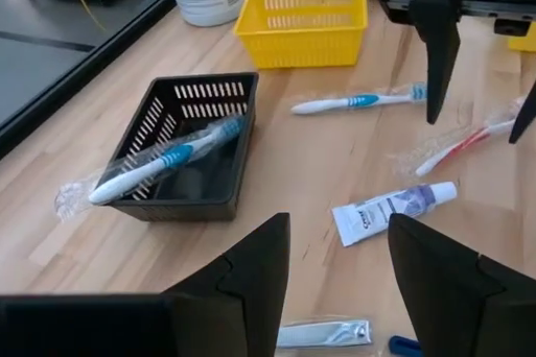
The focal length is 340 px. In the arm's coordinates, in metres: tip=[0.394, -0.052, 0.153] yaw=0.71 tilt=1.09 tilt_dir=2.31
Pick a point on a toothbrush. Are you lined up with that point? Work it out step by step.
Toothbrush: pixel (365, 100)
Going straight down, the gripper lands at: (339, 356)
Offset right in the picture ≈ 0.039 m
Offset up in the picture ≈ 0.239 m
Picture right, in the arm's axes = (cos(yaw), sin(yaw)) = (cos(0.71), sin(0.71)) = (0.758, 0.652)
Picture up, in the arm's axes = (-sin(yaw), cos(yaw)) = (-0.652, 0.758)
Move = offset right × picture right + offset up × picture up = 0.039 × (0.758, 0.652) + 0.239 × (-0.652, 0.758) = (-0.126, 0.207) m
Target = tip + move = (0.394, -0.052) + (-0.126, 0.207) = (0.268, 0.155) m
Distance to move = √((-0.126)² + 0.207²) = 0.242 m
Lined up (within 0.02 m)? 0.242 ≥ 0.02, so no
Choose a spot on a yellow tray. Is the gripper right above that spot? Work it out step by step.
Yellow tray: pixel (323, 34)
Going straight down, the gripper lands at: (339, 356)
Offset right in the picture ≈ -0.003 m
Offset up in the picture ≈ 0.311 m
Picture right, in the arm's axes = (cos(yaw), sin(yaw)) = (cos(0.71), sin(0.71)) = (0.758, 0.652)
Picture up, in the arm's axes = (-sin(yaw), cos(yaw)) = (-0.652, 0.758)
Move = offset right × picture right + offset up × picture up = -0.003 × (0.758, 0.652) + 0.311 × (-0.652, 0.758) = (-0.205, 0.234) m
Target = tip + move = (0.394, -0.052) + (-0.205, 0.234) = (0.189, 0.182) m
Distance to move = √((-0.205)² + 0.234²) = 0.311 m
Lined up (within 0.02 m)? 0.311 ≥ 0.02, so no
